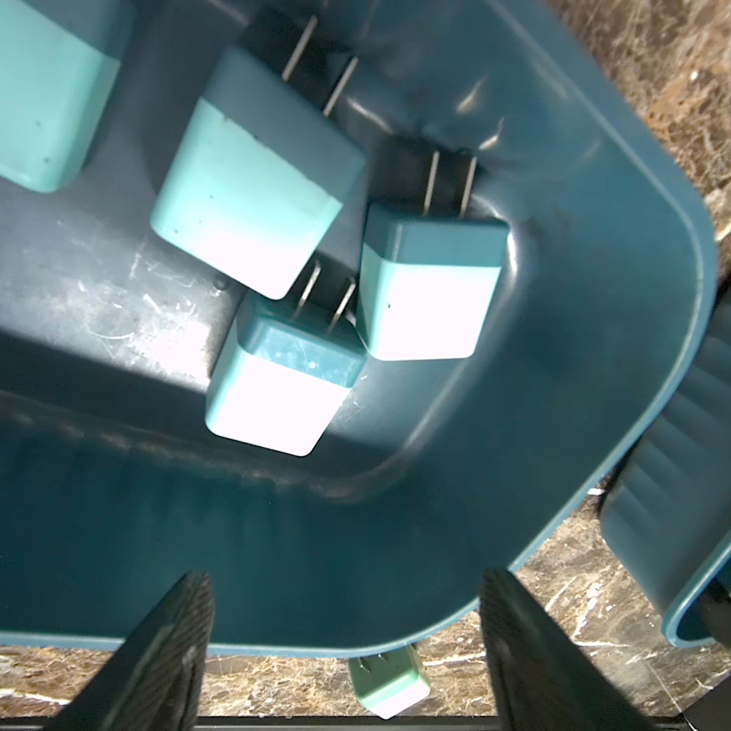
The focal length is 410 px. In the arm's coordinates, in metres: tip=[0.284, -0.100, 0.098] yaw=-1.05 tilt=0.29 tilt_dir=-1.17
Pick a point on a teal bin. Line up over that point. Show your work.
Teal bin: at (6, 480)
Going straight down, the gripper lands at: (298, 436)
Gap right in the picture ≈ -0.088 m
Gap up in the picture ≈ 0.001 m
Picture right, in the arm's axes = (cos(yaw), sin(yaw)) = (cos(-1.05), sin(-1.05)) = (0.498, -0.867)
Picture up, in the arm's axes = (-sin(yaw), cos(yaw)) = (0.867, 0.498)
Move = gap right · picture right + gap up · picture up = -0.088 · (0.498, -0.867) + 0.001 · (0.867, 0.498) = (-0.043, 0.077) m
New position = tip + move = (0.284, -0.100) + (-0.043, 0.077) = (0.241, -0.023) m
Distance to move = √((-0.043)² + 0.077²) = 0.088 m
Already lined up (within 0.02 m)? 0.088 ≥ 0.02, so no
